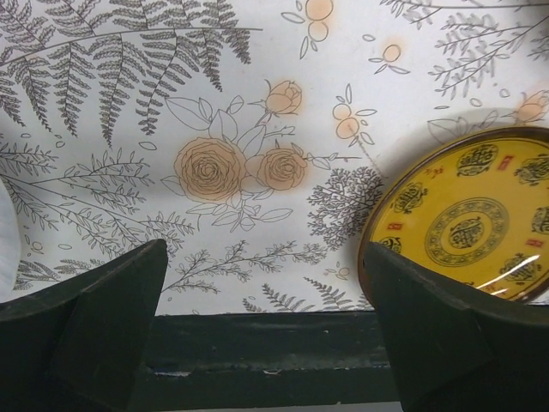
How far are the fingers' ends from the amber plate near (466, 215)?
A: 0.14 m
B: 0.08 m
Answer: A: 0.14 m
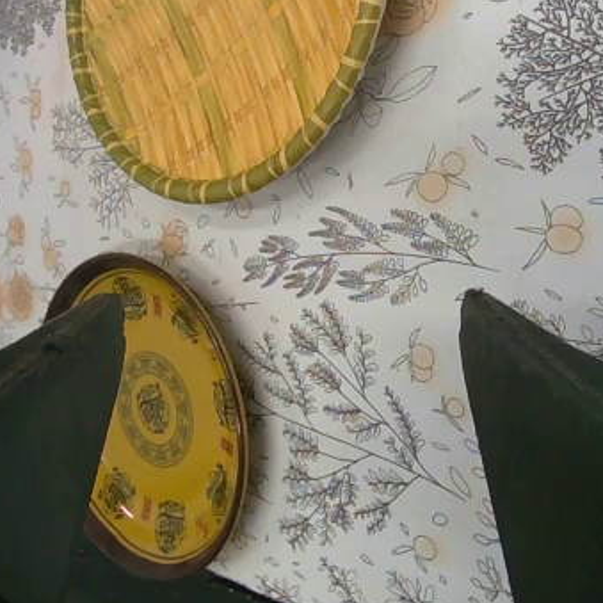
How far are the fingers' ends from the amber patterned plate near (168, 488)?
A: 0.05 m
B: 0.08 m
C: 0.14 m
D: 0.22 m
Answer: D: 0.22 m
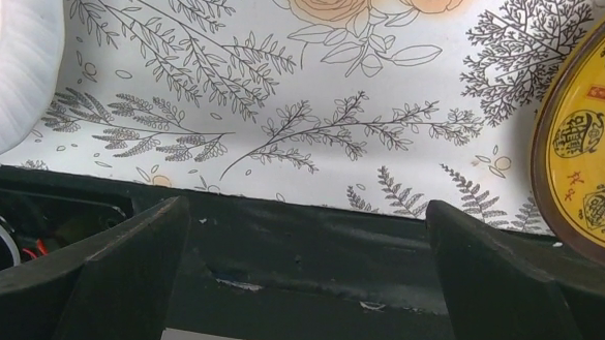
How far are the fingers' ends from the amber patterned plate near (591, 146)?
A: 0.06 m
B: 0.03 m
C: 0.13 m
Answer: C: 0.13 m
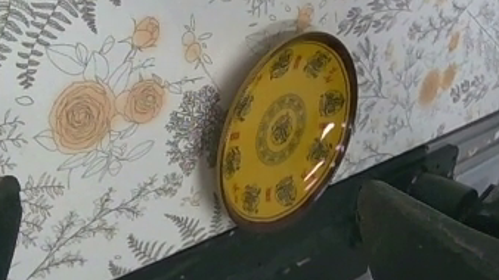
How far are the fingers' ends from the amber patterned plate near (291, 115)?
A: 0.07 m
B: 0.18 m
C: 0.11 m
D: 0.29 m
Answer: D: 0.29 m
